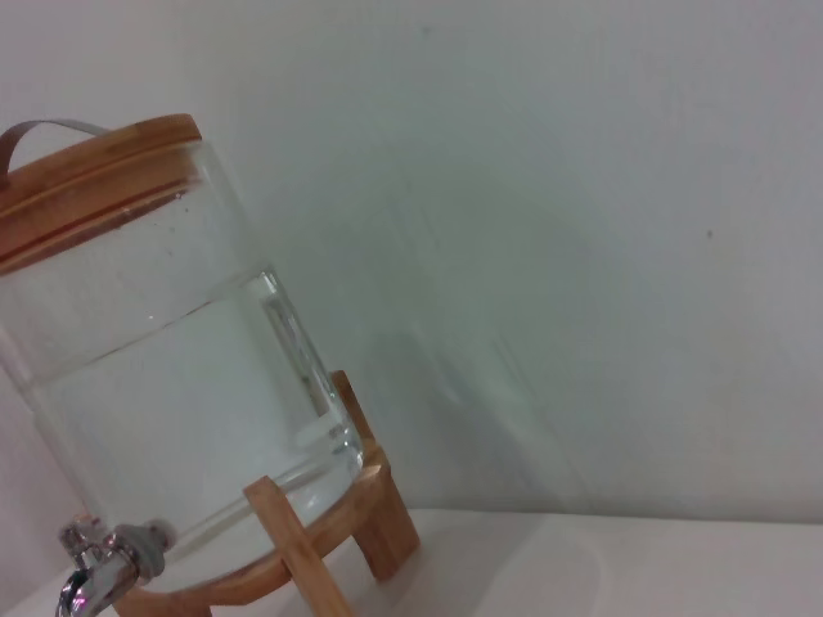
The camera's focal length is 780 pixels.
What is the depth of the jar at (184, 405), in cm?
38.0
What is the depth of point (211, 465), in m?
0.40
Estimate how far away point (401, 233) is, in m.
0.50
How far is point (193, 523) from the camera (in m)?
0.41
